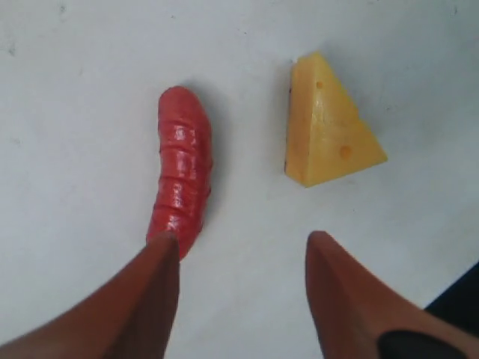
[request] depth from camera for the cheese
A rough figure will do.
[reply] 191mm
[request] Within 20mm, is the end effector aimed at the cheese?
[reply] no
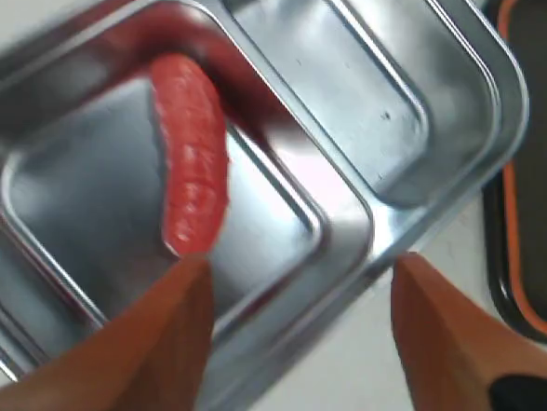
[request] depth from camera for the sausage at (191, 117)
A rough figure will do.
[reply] 196mm
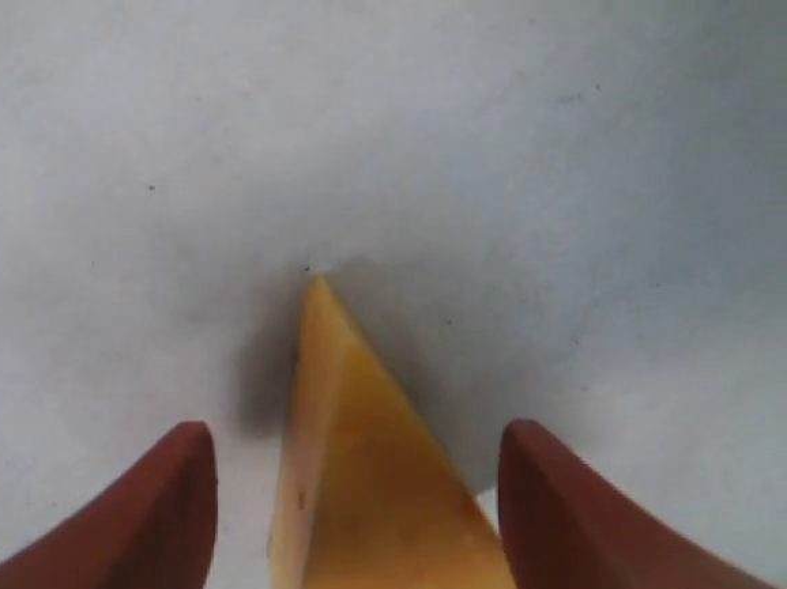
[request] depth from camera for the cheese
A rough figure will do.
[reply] 112mm
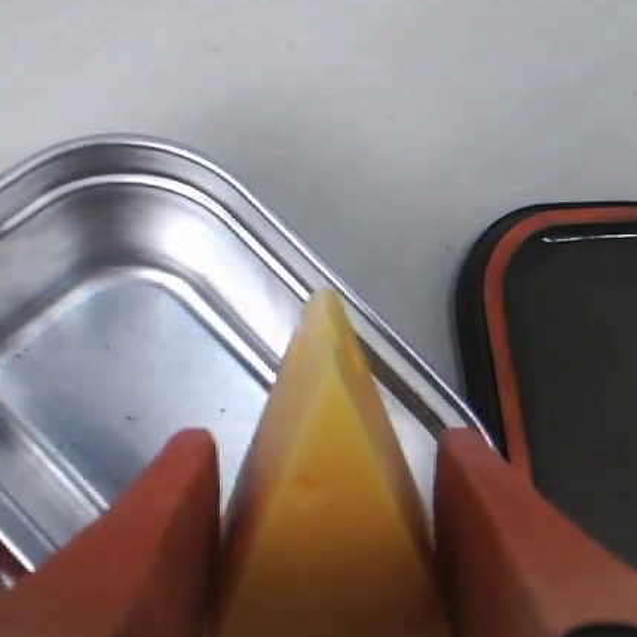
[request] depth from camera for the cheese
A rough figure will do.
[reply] 99mm
